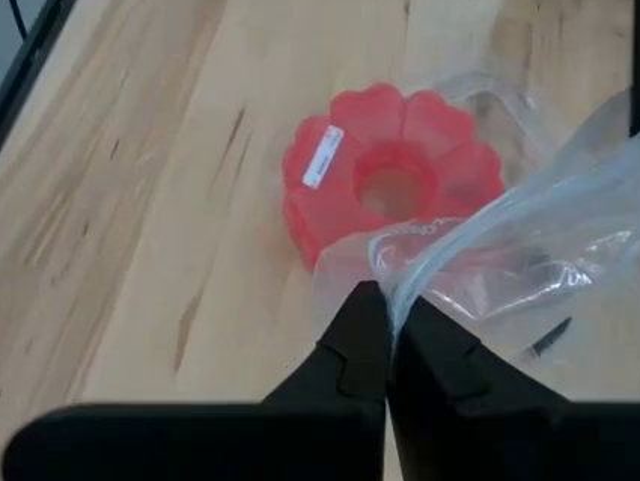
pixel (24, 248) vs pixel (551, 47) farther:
pixel (551, 47)
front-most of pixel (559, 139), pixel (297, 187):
pixel (297, 187)
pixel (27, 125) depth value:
30 cm
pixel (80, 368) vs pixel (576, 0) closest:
pixel (80, 368)
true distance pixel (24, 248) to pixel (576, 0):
42 cm
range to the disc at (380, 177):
29 cm
